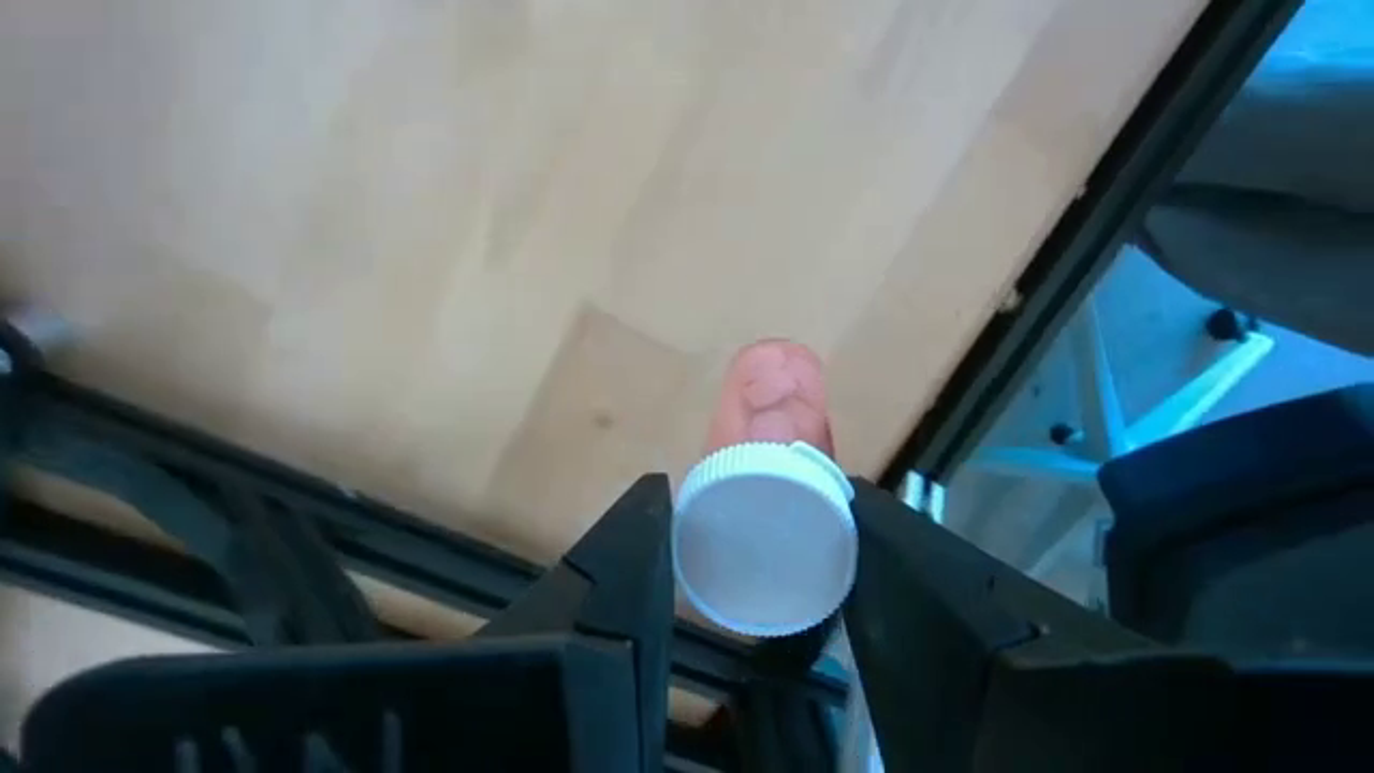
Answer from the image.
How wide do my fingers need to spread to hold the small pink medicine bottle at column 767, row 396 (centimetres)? Roughly 2.3 centimetres
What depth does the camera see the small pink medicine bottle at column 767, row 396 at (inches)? Roughly 5.4 inches
